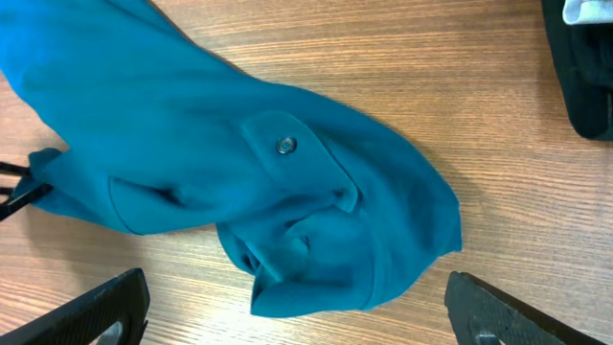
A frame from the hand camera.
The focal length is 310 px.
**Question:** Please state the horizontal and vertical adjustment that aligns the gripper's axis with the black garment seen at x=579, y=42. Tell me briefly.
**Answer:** You'd move 18.8 centimetres right and 6.4 centimetres up.

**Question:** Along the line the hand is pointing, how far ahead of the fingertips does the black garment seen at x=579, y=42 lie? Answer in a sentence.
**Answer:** The gripper's remaining advance to be level with the black garment seen at x=579, y=42 is 15.8 centimetres.

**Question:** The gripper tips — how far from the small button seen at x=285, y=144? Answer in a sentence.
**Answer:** The gap from the gripper tips to the small button seen at x=285, y=144 is around 9.8 centimetres.

